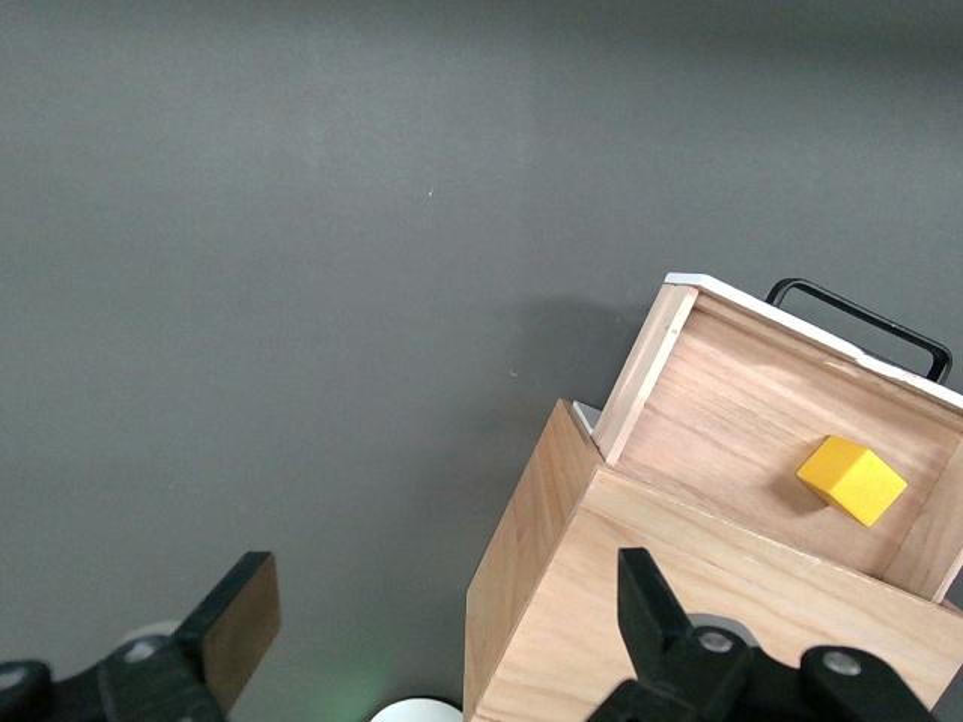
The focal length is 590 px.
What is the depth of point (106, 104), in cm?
56.8
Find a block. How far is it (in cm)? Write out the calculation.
Pixel: (844, 473)
Edges: (831, 503), (873, 454)
Size in pixels = √((873 − 831)² + (503 − 454)²) = 65 px
Actual size ≈ 5.2 cm
Depth = focal length × actual size ÷ size in pixels = 590 × 5.2 ÷ 65 = 47.2 cm
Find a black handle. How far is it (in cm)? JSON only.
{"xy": [941, 354], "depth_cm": 48.4}
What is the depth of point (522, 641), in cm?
45.5
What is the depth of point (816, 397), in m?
0.511
